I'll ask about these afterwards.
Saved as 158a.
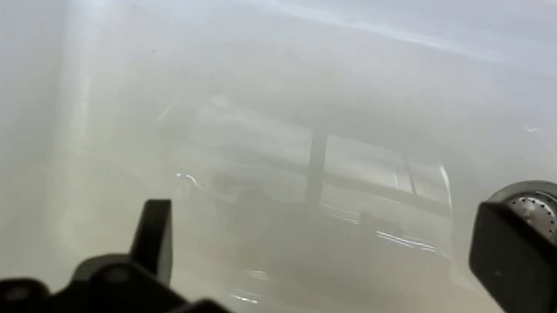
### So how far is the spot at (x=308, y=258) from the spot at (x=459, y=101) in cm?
24.7 centimeters

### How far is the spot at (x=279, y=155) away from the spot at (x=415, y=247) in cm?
18.9 centimeters

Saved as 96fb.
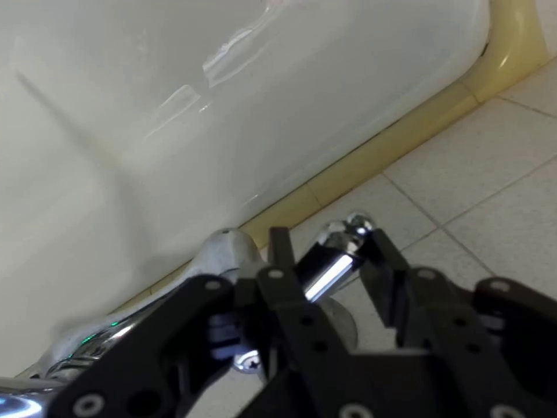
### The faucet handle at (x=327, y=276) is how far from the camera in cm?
16.2 centimeters

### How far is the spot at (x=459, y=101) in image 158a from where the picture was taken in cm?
61.9 centimeters

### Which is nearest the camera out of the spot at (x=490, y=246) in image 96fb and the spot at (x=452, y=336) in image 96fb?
The spot at (x=452, y=336) in image 96fb

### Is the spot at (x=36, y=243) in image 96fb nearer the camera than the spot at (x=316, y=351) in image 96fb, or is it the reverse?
The spot at (x=316, y=351) in image 96fb

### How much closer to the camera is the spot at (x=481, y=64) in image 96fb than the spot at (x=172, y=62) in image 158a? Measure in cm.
26.4 centimeters

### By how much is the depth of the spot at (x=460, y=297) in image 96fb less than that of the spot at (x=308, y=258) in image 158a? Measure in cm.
56.3 centimeters

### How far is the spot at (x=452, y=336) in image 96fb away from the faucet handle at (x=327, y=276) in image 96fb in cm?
7.0 centimeters

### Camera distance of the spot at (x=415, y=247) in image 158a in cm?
66.7 centimeters

